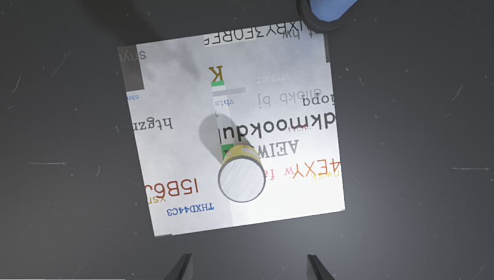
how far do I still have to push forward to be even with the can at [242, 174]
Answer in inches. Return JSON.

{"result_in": 7}

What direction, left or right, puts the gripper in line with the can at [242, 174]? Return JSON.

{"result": "left"}

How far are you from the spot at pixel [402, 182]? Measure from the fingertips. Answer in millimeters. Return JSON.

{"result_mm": 425}

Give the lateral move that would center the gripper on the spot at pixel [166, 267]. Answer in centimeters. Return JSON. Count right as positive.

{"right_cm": -16}

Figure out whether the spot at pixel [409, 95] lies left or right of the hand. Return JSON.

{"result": "right"}

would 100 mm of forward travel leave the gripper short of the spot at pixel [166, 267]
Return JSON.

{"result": true}

